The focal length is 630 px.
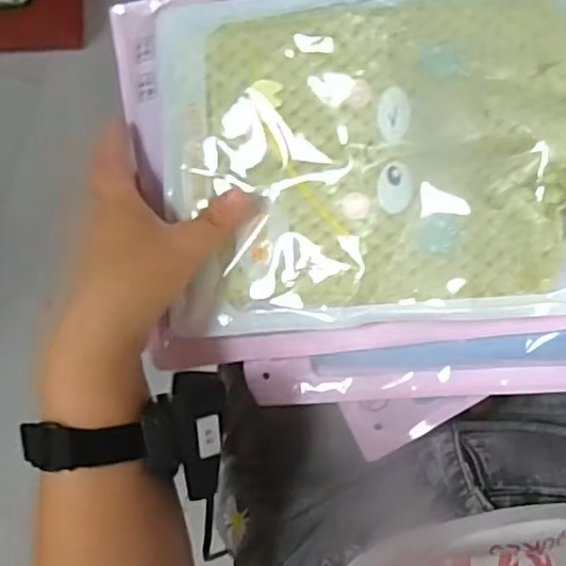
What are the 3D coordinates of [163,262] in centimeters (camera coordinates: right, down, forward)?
(-6.4, -1.0, 39.0)

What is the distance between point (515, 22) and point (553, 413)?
0.253 metres

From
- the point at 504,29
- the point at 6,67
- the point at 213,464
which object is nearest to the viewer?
the point at 504,29

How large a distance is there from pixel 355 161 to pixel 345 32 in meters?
0.075

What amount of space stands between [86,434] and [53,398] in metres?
0.025

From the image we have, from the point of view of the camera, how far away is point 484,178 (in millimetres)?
339

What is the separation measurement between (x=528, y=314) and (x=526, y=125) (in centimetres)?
10.0

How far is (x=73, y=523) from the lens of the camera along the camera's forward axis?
0.357 m

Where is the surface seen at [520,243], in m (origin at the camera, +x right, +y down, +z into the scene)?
(0.129, -0.022, 0.327)

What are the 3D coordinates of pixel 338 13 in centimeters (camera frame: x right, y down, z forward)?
(3.7, -15.8, 38.9)

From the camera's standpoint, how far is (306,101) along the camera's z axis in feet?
1.306

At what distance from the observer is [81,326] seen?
0.370 meters

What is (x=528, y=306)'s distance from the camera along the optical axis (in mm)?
325

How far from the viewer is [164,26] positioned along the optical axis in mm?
438

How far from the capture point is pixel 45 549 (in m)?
0.359

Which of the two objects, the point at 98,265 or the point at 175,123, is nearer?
the point at 98,265

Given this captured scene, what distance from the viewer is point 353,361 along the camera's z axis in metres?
0.416

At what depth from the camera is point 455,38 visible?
353mm

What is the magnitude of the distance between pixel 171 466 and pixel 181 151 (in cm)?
19.3

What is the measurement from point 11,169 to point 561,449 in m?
0.984

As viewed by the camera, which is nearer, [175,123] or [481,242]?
[481,242]

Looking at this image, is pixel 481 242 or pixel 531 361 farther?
pixel 531 361

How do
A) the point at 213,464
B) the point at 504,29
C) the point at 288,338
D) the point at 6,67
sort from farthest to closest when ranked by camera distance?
the point at 6,67 > the point at 288,338 > the point at 213,464 > the point at 504,29
